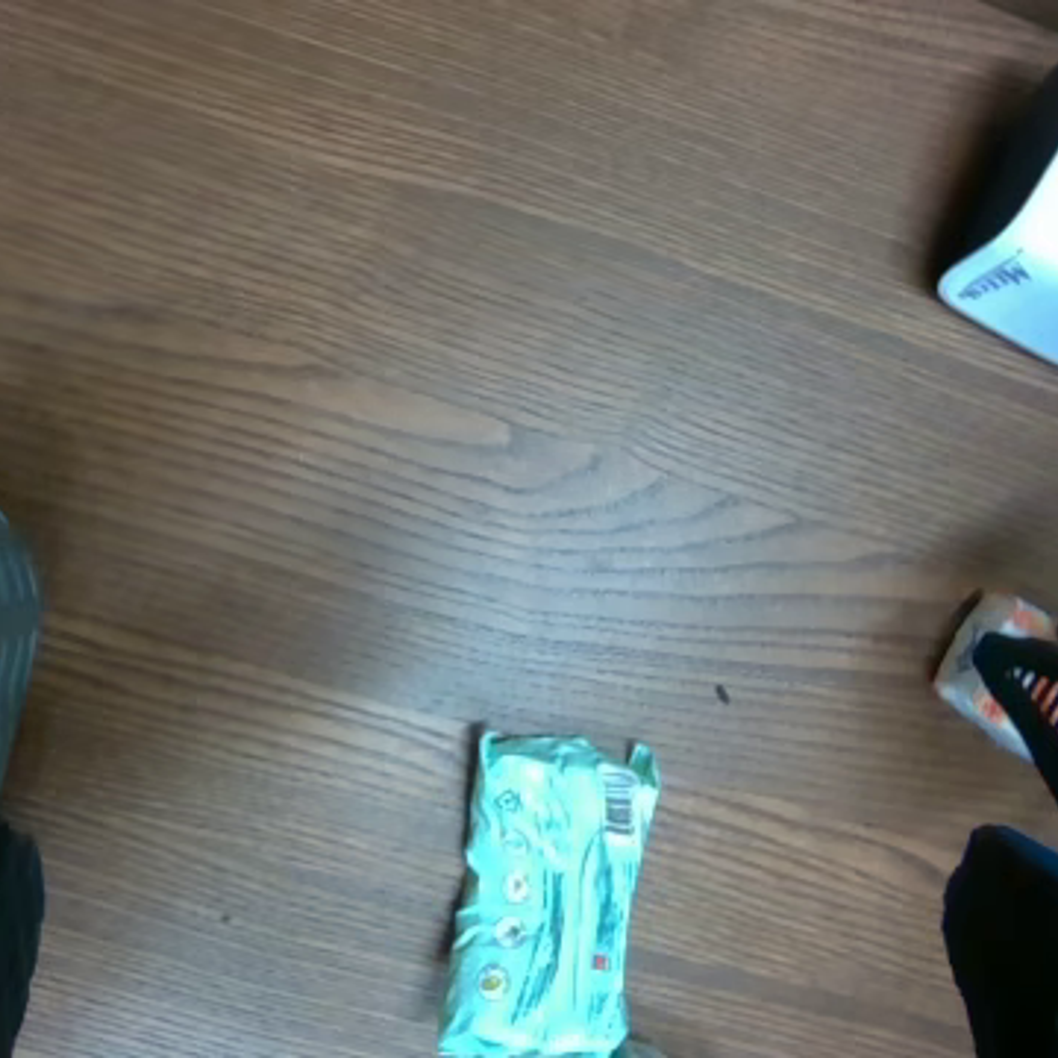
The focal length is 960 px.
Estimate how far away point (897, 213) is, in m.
0.43
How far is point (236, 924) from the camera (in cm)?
37.4
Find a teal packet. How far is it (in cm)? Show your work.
Location: (559, 797)
Endpoints: (464, 889), (630, 910)
Size in the image = sqrt((630 - 464)^2 + (910 - 889)^2) = 167 px
Physical size ≈ 6.5 cm
Distance from the camera = focal length * physical size / size in the image = 960 * 6.5 / 167 = 37.4 cm
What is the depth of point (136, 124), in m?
0.38
